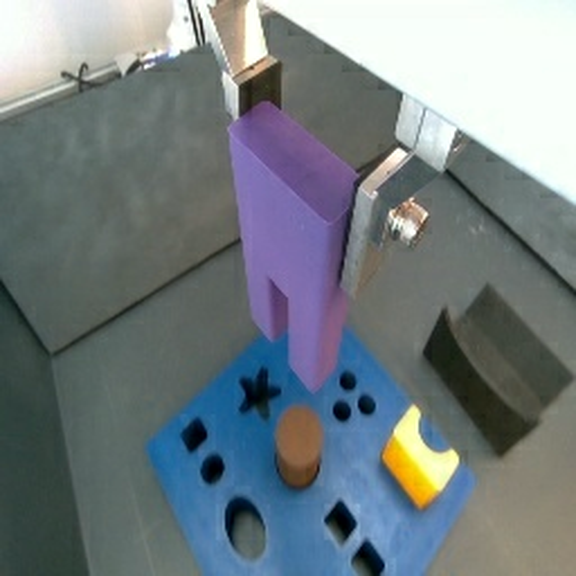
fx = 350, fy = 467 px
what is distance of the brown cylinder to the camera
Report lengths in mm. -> The camera is 302 millimetres from the brown cylinder.
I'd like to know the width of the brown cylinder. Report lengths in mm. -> About 36 millimetres.
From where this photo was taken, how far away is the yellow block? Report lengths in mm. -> Depth: 288 millimetres.
